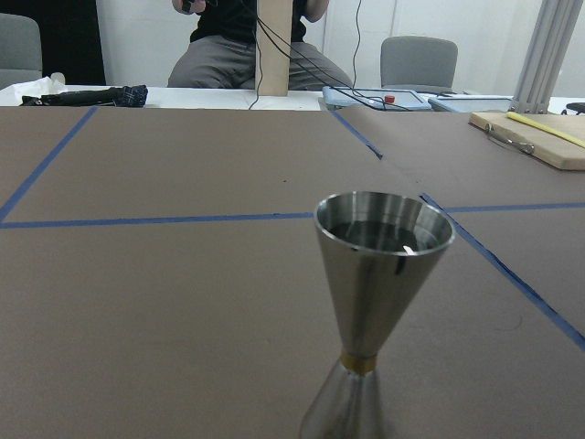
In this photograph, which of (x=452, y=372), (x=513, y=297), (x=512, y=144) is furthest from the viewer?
(x=512, y=144)

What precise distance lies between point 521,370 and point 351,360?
0.139 meters

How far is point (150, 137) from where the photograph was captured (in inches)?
22.85

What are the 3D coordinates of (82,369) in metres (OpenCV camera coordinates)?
(-0.115, 0.080, 0.232)

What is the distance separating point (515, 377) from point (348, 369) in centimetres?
13.0

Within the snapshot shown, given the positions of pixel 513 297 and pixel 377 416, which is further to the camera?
pixel 513 297

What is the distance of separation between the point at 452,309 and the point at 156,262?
219 millimetres

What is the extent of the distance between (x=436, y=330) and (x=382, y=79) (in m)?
2.234

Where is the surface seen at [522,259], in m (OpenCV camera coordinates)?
(0.195, 0.032, 0.360)

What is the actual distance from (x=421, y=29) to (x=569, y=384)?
2.809m

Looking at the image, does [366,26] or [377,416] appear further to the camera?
[366,26]

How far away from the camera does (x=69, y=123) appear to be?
0.611 m

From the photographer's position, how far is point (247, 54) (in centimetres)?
154.5

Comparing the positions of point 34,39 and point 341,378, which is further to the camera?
point 34,39

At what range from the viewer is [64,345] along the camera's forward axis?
0.808ft

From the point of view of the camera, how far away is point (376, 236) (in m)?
0.164

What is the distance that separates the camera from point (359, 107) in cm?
77.8

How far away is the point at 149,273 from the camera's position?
12.24 inches

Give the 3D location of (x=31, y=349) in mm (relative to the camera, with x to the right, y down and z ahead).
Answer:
(-149, 73, 241)

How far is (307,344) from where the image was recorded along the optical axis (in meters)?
0.258

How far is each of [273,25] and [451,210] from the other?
101.2 cm

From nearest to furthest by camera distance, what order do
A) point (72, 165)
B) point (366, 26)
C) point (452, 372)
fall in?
point (452, 372)
point (72, 165)
point (366, 26)

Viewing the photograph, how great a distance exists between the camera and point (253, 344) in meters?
0.256
